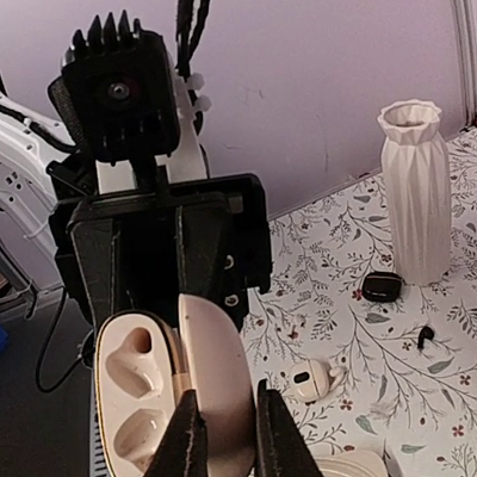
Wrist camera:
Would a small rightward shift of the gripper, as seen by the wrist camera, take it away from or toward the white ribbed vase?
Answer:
toward
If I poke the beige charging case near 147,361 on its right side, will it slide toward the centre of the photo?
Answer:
no
